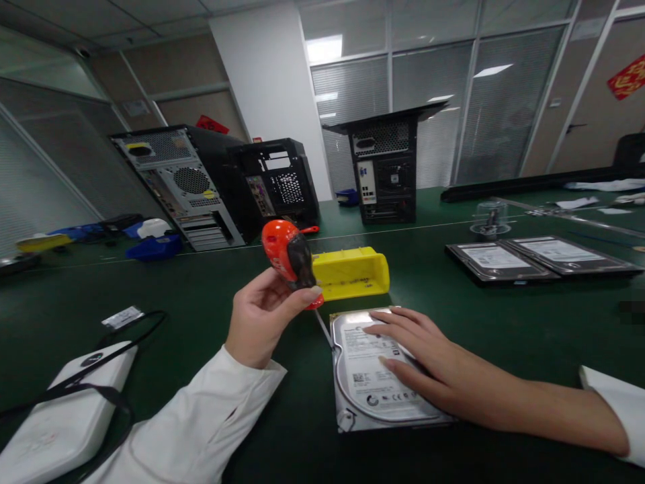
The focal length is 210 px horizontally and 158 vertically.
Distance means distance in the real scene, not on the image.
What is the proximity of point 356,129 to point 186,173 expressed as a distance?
0.457 m

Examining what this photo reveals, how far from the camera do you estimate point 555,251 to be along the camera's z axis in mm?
352

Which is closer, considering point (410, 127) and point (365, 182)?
point (410, 127)

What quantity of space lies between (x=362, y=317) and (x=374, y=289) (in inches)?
3.30

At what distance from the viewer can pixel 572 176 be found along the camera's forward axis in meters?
0.811

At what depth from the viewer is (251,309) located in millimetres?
181

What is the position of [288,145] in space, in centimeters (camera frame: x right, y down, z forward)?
(-8.8, -34.1, 55.7)

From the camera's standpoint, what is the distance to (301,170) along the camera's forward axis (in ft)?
1.972

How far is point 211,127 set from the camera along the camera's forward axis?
277.7 centimetres

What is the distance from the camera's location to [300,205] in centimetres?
66.5

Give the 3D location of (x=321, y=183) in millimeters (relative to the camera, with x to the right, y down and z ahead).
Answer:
(-16, -1115, 2979)

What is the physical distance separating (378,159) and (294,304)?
56.7 cm

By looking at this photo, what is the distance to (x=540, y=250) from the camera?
1.184 feet

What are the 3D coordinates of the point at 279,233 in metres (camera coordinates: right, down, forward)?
(-0.029, -0.008, 0.144)

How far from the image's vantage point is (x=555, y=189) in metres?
0.796

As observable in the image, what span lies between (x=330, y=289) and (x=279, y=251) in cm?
24.9

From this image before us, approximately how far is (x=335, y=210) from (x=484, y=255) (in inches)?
29.51

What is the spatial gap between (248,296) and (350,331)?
14.9 cm

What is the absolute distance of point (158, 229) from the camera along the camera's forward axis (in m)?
0.938
